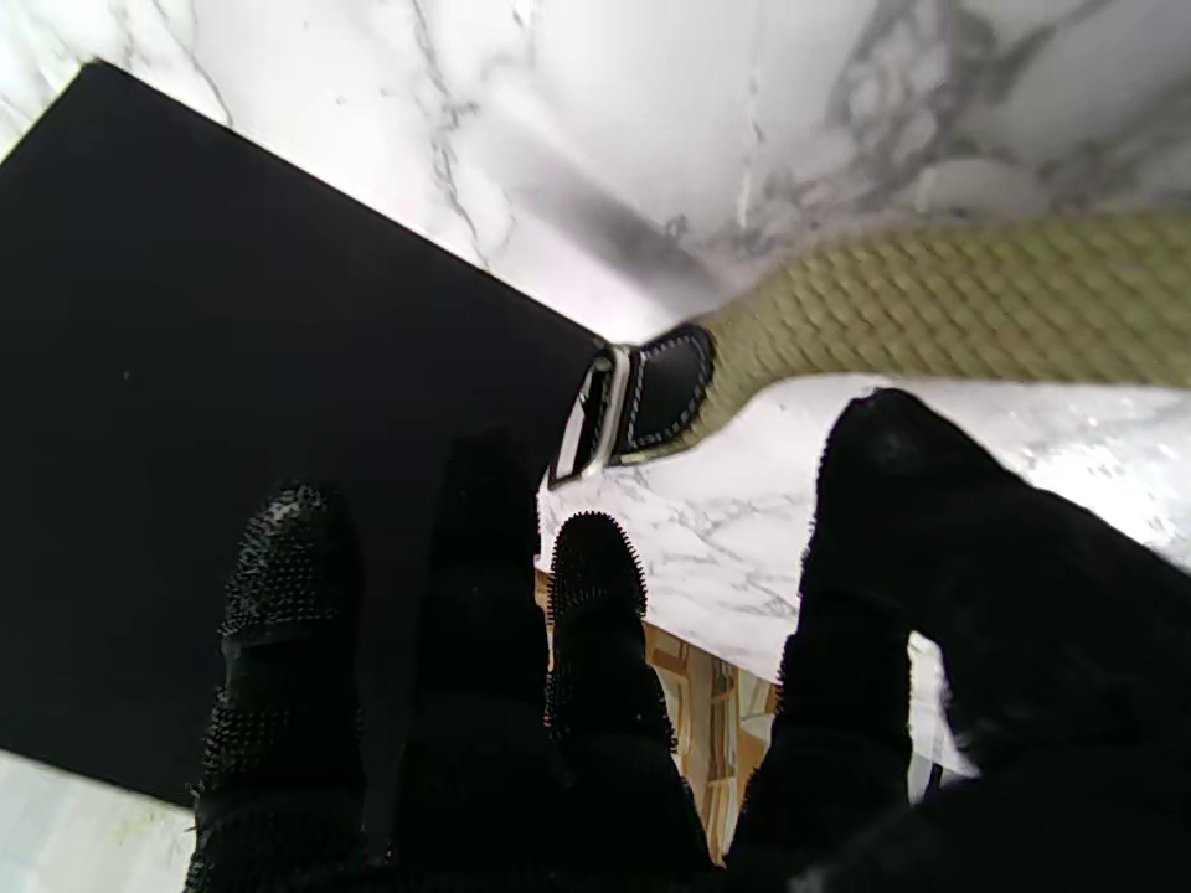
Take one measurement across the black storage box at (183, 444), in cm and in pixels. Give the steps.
Actual size ~ 14.3 cm
Edge pixels: (30, 757), (313, 179)
Size in pixels = sqrt((313 - 30)**2 + (757 - 179)**2) = 644 px
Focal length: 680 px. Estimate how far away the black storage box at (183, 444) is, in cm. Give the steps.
Distance from the camera = focal length * actual size / size in pixels = 680 * 14.3 / 644 = 15.1 cm
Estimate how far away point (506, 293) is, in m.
0.190
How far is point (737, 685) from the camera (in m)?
1.060
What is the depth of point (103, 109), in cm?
15.9
